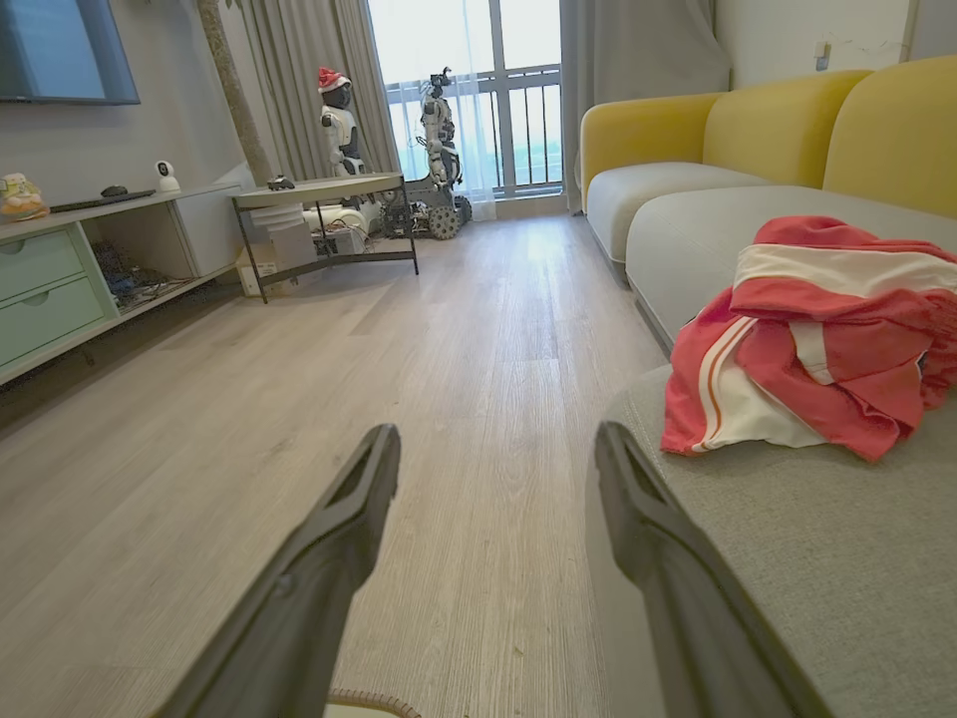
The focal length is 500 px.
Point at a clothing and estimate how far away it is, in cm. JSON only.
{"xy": [828, 347], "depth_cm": 34.8}
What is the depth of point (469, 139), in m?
3.653
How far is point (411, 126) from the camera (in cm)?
358.3
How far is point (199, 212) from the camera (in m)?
2.087
